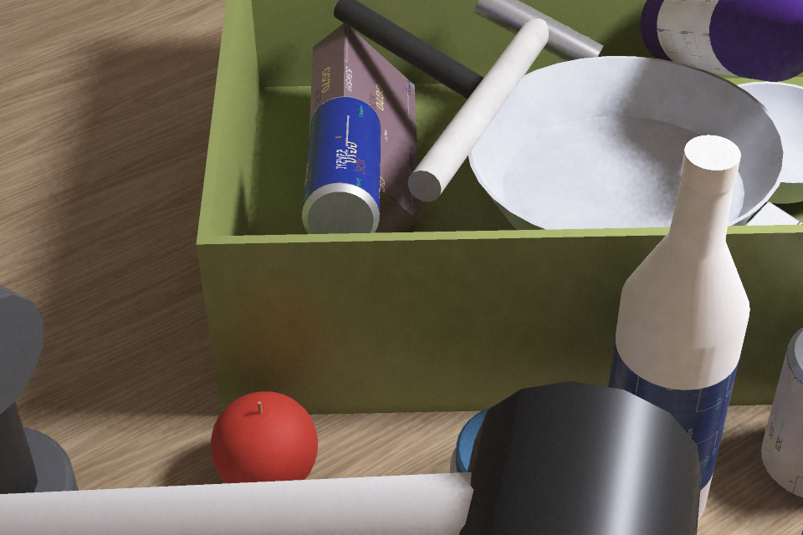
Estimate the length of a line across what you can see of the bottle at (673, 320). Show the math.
Physical size: about 7.3 cm
Endpoints: (619, 308), (743, 336)
Size in the image = sqrt((743 - 619)^2 + (336 - 308)^2) = 127 px
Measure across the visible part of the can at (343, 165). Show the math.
Physical size: about 5.1 cm
Endpoints: (307, 164), (380, 166)
Size in the image = sqrt((380 - 307)^2 + (166 - 164)^2) = 73 px
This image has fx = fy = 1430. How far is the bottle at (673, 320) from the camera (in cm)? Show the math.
Depth = focal length * physical size / size in the image = 1430 * 7.3 / 127 = 82.2 cm
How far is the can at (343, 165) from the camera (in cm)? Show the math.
Depth = focal length * physical size / size in the image = 1430 * 5.1 / 73 = 99.9 cm
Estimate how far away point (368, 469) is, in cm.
99.7
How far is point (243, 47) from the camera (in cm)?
117.3
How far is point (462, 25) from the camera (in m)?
1.271
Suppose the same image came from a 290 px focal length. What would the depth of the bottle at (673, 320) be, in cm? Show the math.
Depth = focal length * physical size / size in the image = 290 * 7.3 / 127 = 16.7 cm
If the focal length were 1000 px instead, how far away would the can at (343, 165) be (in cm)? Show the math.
Depth = focal length * physical size / size in the image = 1000 * 5.1 / 73 = 69.9 cm
